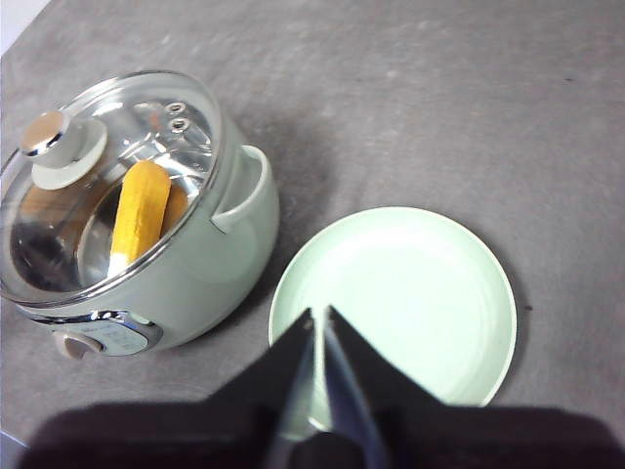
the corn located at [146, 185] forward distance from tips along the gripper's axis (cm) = 30.5
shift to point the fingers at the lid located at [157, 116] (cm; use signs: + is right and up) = -15.4, 2.3
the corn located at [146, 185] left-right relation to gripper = left
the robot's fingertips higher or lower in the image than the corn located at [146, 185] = lower
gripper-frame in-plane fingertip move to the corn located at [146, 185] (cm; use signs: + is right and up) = -16.9, -4.0
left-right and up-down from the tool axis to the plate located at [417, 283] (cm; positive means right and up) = 8.5, -10.8
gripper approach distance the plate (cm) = 22.6
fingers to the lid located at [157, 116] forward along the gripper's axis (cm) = 31.9
